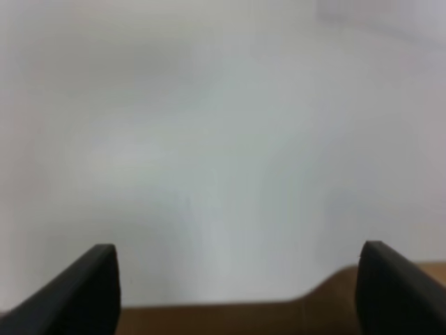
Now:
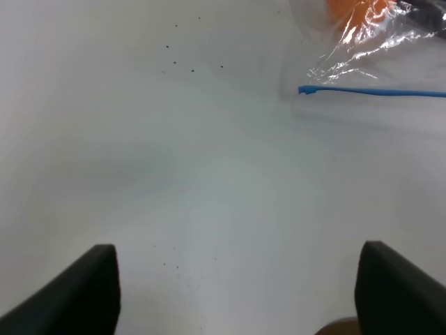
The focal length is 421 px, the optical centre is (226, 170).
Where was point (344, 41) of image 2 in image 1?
out of view
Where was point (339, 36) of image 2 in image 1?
out of view
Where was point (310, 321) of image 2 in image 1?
[326, 264]
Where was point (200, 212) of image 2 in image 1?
[214, 140]
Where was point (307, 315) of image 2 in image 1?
[323, 258]
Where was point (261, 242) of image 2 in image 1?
[280, 177]
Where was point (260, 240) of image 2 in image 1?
[279, 175]
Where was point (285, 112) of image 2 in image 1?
[318, 25]
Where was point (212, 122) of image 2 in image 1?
[233, 34]
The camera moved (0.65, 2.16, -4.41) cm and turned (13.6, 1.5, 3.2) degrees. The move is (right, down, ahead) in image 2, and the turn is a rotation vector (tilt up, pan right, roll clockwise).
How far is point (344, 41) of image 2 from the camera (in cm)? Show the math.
Match in image 1: out of view, so can't triangulate
Estimated depth ≈ 53.1 cm
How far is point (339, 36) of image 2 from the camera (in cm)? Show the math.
Match in image 1: out of view, so can't triangulate
Estimated depth ≈ 53.6 cm
